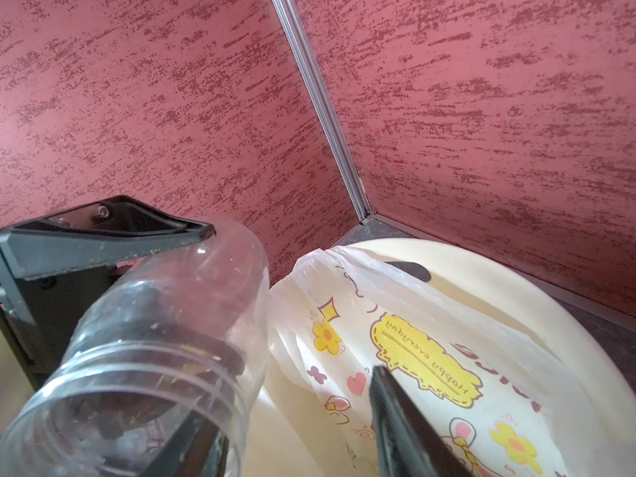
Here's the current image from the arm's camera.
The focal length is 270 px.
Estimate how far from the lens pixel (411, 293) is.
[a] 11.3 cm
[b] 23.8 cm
[b] 23.8 cm
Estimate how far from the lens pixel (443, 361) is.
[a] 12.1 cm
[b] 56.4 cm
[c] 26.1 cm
[c] 26.1 cm
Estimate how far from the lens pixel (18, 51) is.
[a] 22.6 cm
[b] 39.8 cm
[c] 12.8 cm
[b] 39.8 cm
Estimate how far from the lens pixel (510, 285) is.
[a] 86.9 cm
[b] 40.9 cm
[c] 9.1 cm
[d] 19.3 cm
[d] 19.3 cm
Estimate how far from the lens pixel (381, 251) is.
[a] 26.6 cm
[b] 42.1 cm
[a] 26.6 cm
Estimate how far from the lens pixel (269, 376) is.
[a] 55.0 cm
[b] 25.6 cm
[b] 25.6 cm
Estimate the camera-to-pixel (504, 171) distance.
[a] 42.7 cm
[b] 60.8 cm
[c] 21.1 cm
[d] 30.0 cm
[a] 42.7 cm
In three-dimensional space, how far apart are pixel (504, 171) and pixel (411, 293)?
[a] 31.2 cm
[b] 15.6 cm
[a] 31.2 cm
